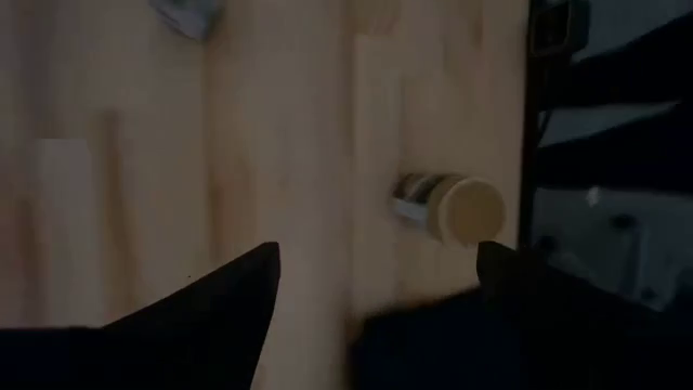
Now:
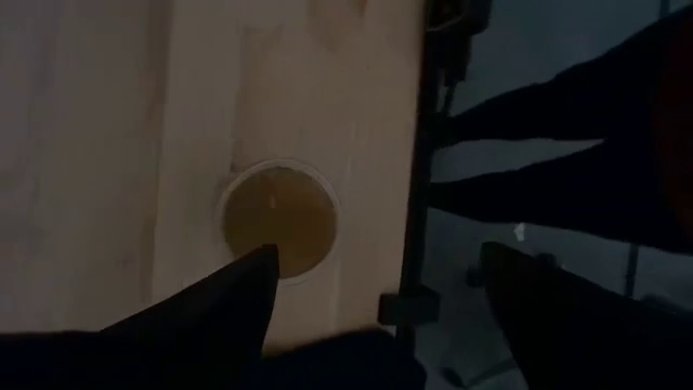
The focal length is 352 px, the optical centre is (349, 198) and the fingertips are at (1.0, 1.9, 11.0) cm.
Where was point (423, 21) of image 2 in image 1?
[527, 47]
